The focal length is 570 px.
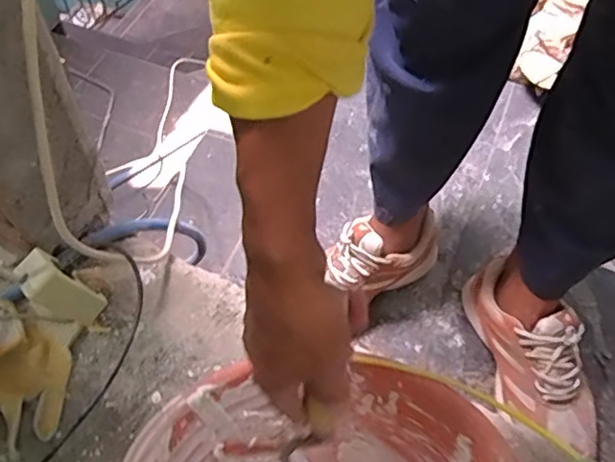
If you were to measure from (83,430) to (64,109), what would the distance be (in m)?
0.37

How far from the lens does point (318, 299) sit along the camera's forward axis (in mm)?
354

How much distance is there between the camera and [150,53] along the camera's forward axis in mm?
2097

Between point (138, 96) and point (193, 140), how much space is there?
0.22 meters

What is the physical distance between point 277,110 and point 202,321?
450 millimetres

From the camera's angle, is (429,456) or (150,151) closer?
(429,456)

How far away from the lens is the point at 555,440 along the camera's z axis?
1.367 feet

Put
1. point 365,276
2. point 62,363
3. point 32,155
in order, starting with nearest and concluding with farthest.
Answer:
point 32,155 → point 62,363 → point 365,276

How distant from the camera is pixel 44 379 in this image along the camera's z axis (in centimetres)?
63.1

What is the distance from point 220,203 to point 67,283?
63.0cm

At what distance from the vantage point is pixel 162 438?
1.534 ft

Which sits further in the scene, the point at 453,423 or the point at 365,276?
the point at 365,276

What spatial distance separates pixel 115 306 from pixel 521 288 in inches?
20.07

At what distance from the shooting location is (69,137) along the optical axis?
0.63 metres

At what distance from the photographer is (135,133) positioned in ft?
5.18

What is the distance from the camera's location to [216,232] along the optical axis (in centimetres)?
118.1

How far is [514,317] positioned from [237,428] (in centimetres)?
40.7

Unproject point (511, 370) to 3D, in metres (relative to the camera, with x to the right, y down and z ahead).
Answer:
(0.252, 0.177, 0.772)

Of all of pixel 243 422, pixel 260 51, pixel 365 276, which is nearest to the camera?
pixel 260 51

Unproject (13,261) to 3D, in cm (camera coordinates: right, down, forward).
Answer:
(-38.9, 4.1, 70.1)

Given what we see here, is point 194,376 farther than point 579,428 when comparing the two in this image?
No

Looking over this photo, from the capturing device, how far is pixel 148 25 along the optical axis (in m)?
2.70

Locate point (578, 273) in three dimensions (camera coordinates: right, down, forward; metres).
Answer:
(0.315, 0.051, 0.741)
